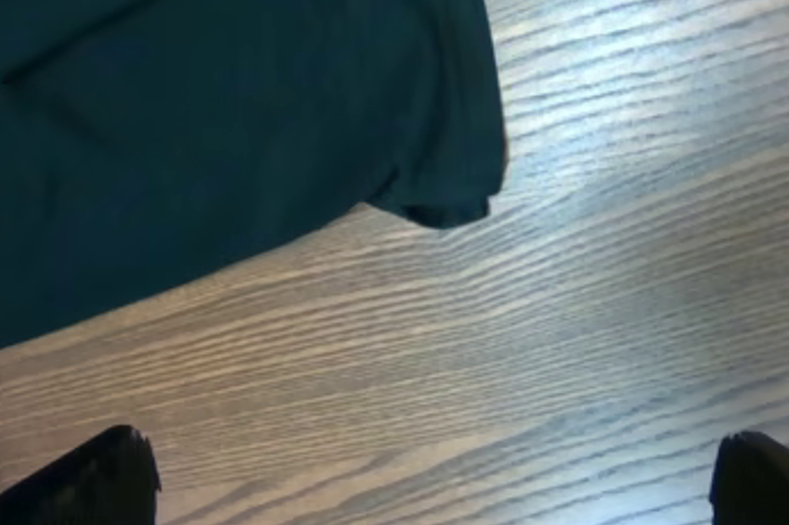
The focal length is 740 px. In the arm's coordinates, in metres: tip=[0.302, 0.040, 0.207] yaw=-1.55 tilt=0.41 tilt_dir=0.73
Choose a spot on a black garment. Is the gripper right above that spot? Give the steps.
Black garment: pixel (103, 28)
Going straight down, the gripper lands at: (580, 224)
Offset right in the picture ≈ -0.228 m
Offset up in the picture ≈ 0.086 m
Picture right, in the arm's axes = (cos(yaw), sin(yaw)) = (cos(-1.55), sin(-1.55)) = (0.021, -1.000)
Picture up, in the arm's axes = (-sin(yaw), cos(yaw)) = (1.000, 0.021)
Move = offset right · picture right + offset up · picture up = -0.228 · (0.021, -1.000) + 0.086 · (1.000, 0.021) = (0.081, 0.230) m
Goal = tip + move = (0.302, 0.040) + (0.081, 0.230) = (0.383, 0.270) m
Distance to move = √(0.081² + 0.230²) = 0.244 m
Lined up (within 0.02 m)? 0.244 ≥ 0.02, so no
